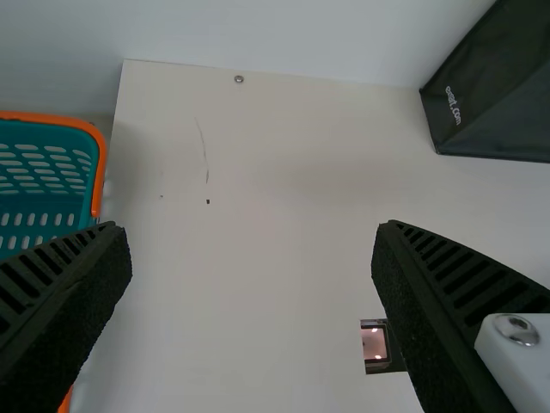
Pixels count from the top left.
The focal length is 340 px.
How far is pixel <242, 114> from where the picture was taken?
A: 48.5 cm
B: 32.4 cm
A
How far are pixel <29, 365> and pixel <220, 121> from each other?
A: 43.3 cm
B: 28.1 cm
A
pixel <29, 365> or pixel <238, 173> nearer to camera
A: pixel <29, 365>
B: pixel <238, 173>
A
